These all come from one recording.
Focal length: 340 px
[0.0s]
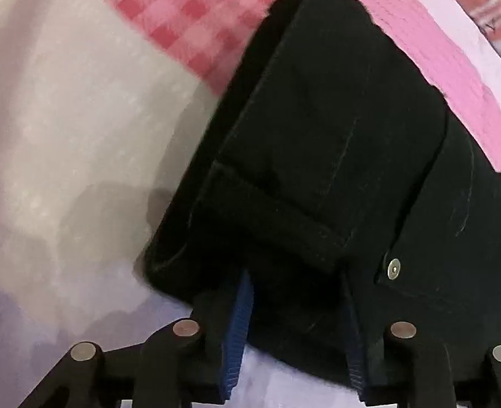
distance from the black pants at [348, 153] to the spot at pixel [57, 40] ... 135 mm
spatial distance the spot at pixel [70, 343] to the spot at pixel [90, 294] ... 21 mm
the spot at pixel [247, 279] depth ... 112 mm
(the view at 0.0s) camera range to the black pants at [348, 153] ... 119 mm
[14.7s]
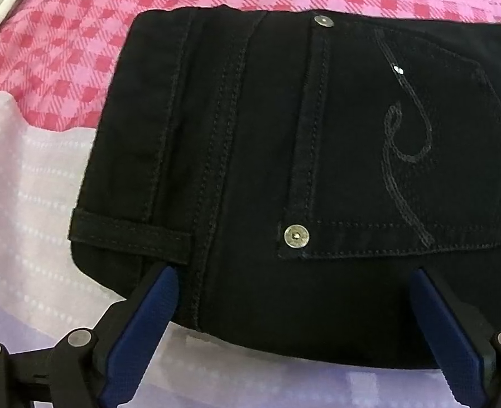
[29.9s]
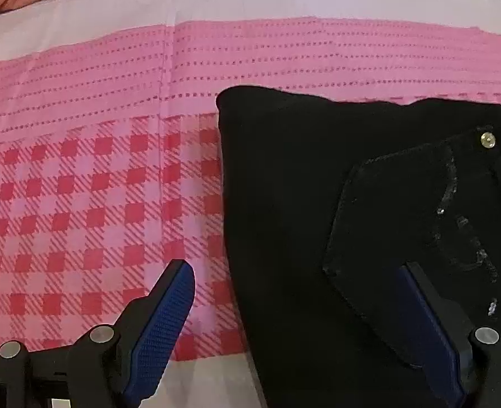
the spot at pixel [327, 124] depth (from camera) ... 181 mm
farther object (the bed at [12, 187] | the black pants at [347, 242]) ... the bed
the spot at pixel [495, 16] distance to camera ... 378 mm
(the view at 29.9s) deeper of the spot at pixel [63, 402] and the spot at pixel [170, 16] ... the spot at pixel [170, 16]
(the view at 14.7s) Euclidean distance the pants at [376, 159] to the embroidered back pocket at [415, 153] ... 20 mm
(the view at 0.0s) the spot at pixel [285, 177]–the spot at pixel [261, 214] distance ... 14 mm
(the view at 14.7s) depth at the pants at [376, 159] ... 142 mm
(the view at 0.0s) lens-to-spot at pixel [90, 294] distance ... 116 mm
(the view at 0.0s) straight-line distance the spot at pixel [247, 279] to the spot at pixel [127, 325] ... 52 mm
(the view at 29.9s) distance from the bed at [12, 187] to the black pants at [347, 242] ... 221 mm
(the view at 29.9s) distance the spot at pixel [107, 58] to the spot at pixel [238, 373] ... 274 mm
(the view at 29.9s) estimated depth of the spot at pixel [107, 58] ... 275 mm
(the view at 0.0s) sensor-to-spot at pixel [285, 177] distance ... 111 mm
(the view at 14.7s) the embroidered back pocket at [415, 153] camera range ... 142 mm
